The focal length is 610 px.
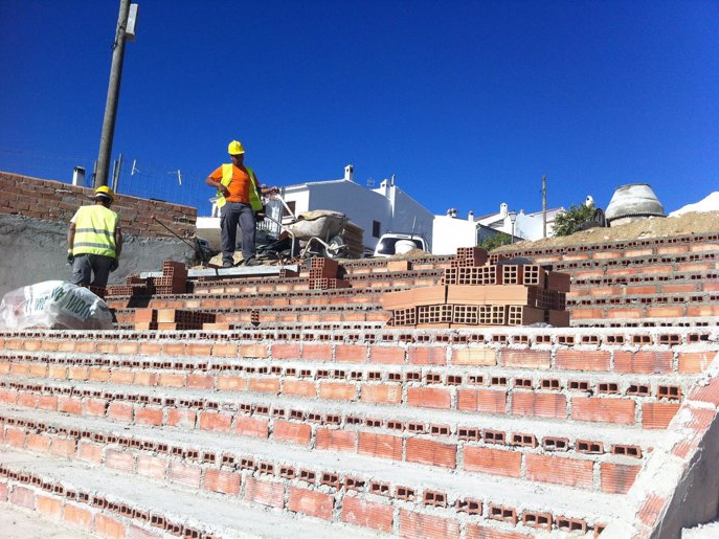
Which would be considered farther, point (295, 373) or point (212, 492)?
point (295, 373)

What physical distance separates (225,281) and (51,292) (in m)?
2.38

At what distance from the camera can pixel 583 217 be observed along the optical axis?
2773 cm

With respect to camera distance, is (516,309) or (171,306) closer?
(516,309)

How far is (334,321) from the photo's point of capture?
6.18 m

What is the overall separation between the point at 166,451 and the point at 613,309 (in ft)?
11.8

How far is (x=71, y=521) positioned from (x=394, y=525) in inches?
72.1

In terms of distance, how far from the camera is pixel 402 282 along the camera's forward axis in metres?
6.88

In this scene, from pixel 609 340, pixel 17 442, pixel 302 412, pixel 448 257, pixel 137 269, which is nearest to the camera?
pixel 609 340

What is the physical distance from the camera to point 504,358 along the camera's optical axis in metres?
3.10

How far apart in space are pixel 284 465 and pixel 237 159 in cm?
710

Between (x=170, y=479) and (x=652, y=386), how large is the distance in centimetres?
249

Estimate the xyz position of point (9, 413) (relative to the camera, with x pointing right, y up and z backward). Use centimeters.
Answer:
(-272, -112, -476)

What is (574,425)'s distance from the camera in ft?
8.80

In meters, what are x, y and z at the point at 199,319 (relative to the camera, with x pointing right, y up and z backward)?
(-1.55, -0.49, -5.92)

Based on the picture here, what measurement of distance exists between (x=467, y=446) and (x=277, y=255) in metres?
8.32

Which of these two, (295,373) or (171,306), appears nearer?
(295,373)

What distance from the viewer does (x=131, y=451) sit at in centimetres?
363

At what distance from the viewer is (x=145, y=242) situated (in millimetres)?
10473

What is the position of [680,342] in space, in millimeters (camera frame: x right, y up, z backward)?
(1401, -319, -2667)

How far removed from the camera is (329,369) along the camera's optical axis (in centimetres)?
362

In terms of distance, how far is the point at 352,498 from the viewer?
2613 millimetres

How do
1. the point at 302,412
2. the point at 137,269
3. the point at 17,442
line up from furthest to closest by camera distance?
the point at 137,269 > the point at 17,442 > the point at 302,412
